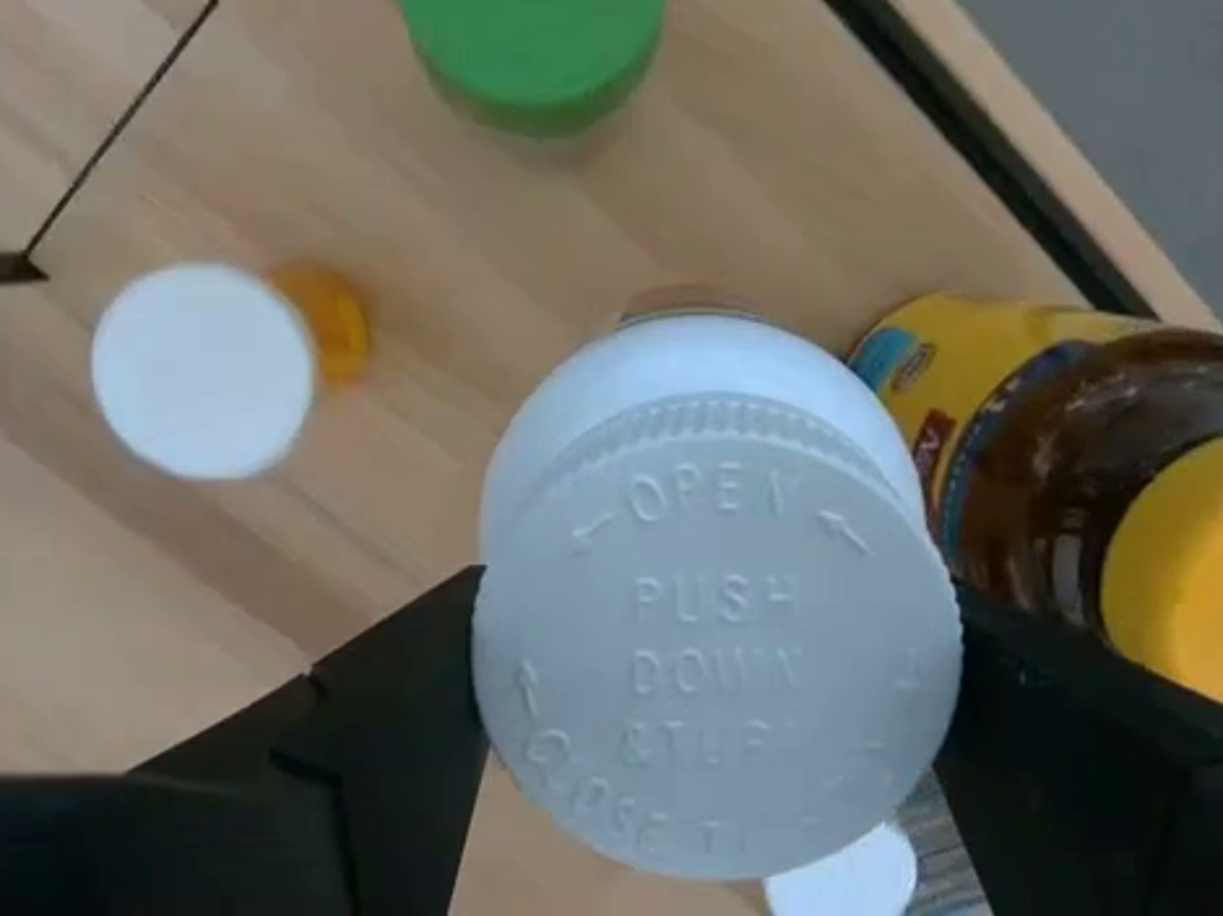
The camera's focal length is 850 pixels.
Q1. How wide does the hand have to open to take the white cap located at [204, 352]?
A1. 1.8 inches

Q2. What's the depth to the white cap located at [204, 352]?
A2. 6.8 inches

